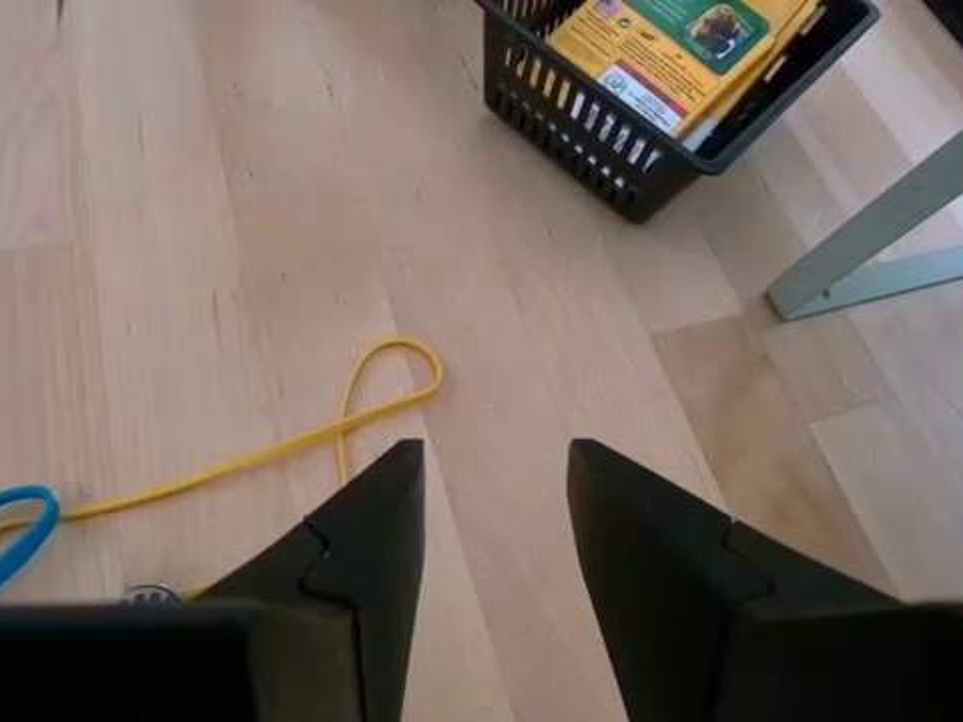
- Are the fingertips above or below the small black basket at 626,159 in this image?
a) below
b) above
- a)
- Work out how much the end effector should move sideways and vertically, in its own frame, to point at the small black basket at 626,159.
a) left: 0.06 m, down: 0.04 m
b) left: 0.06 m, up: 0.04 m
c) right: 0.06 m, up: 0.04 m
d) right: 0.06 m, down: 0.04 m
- c)
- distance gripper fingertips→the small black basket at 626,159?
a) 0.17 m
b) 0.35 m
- a)
